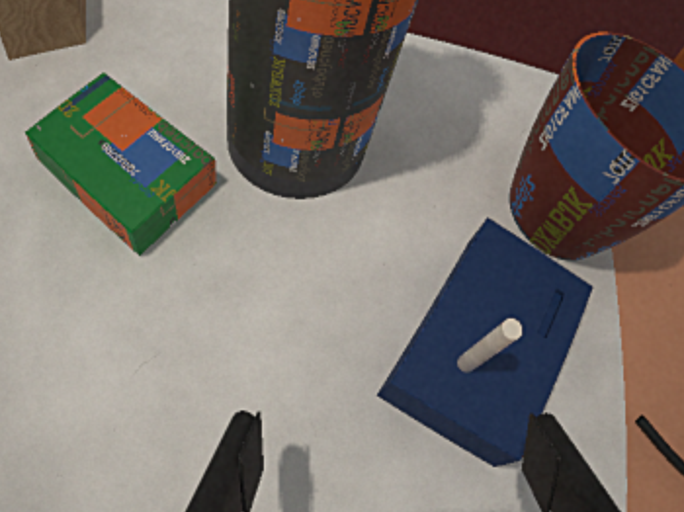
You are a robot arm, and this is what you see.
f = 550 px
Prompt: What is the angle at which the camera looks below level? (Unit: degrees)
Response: 62

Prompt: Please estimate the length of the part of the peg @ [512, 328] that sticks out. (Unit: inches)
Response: 1.6

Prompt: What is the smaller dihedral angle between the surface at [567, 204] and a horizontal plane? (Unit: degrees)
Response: 83

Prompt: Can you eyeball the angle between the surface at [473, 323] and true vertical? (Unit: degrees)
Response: 90

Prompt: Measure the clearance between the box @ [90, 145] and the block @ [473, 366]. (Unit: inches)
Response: 4.4

